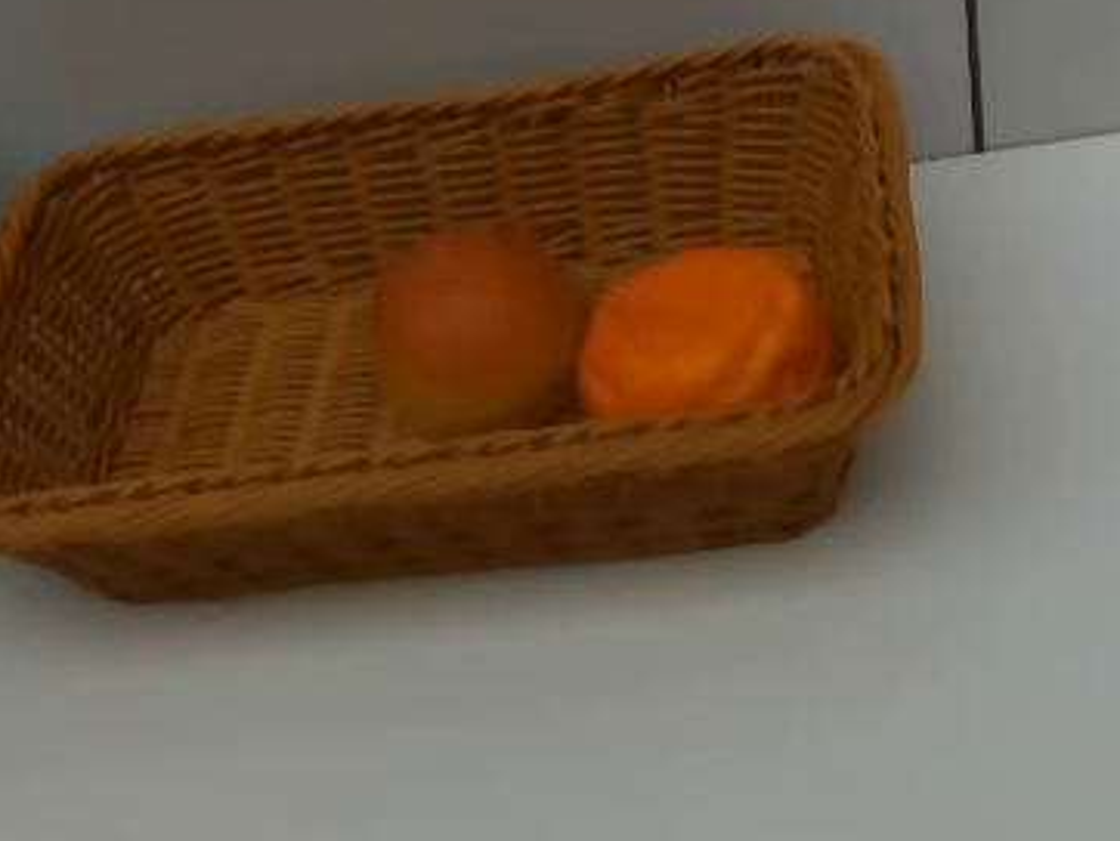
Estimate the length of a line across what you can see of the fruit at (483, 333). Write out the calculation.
Physical size ≈ 6.2 cm
Edges: (375, 333), (580, 333)
Size in pixels = 580 - 375 = 205 px
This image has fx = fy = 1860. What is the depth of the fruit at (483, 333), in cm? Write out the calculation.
Distance = focal length * physical size / size in pixels = 1860 * 6.2 / 205 = 56.3 cm
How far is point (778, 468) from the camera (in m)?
0.505
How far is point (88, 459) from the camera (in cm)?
60.1
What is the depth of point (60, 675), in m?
0.552
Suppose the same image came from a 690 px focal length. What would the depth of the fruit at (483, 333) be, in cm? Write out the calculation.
Distance = focal length * physical size / size in pixels = 690 * 6.2 / 205 = 20.9 cm
